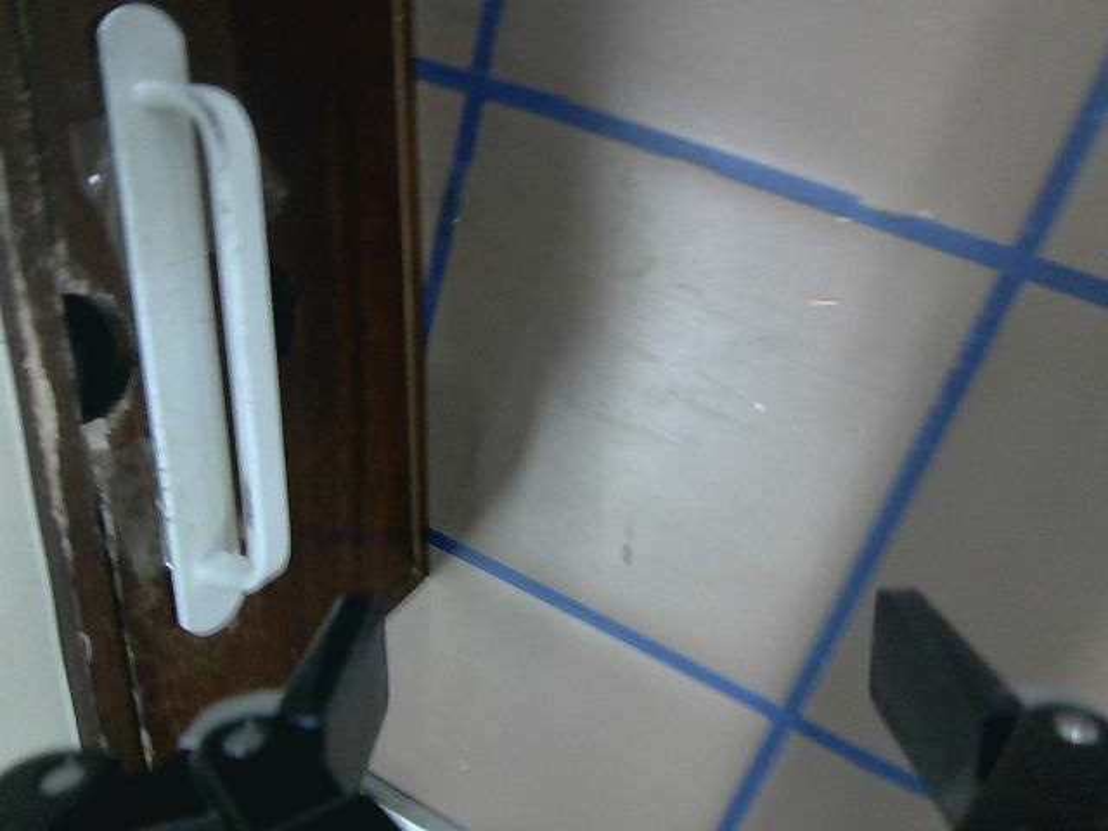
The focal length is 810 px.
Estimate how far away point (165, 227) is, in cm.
24.5
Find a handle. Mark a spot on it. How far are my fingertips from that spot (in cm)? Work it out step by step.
Where the fingertips would meet: pixel (625, 609), depth ≈ 15.9 cm
Handle: pixel (156, 108), depth ≈ 23.4 cm
Ahead = object depth − fingertip depth = 23.4 − 15.9 = 7.5 cm
Right of the fingertips ≈ -13.1 cm
Down from the fingertips ≈ -12.7 cm
Distance = √(ahead² + right² + down²) = √(7.5² + (-13.1)² + (-12.7)²) = 19.7 cm
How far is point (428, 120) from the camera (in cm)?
37.5
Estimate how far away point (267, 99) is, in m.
0.28
